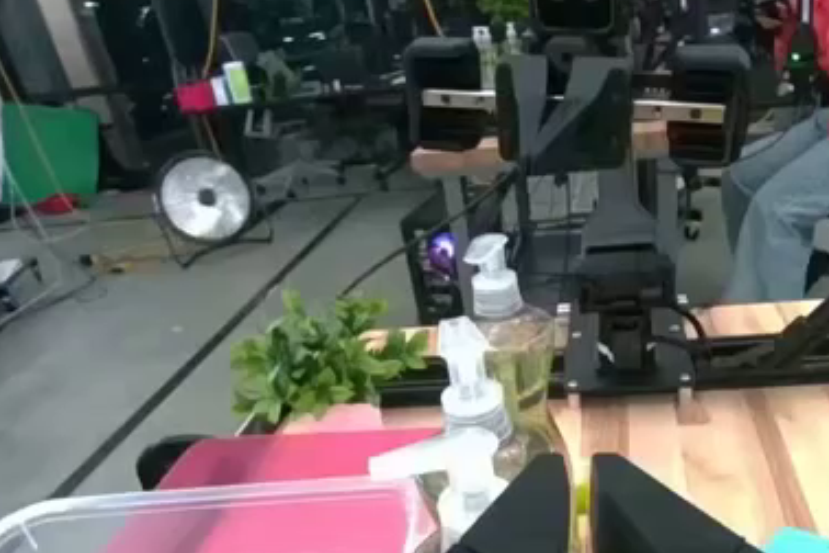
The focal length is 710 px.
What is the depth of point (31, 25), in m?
4.180
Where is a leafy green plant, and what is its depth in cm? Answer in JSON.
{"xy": [308, 367], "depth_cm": 56.2}
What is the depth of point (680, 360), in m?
0.648
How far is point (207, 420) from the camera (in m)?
2.368
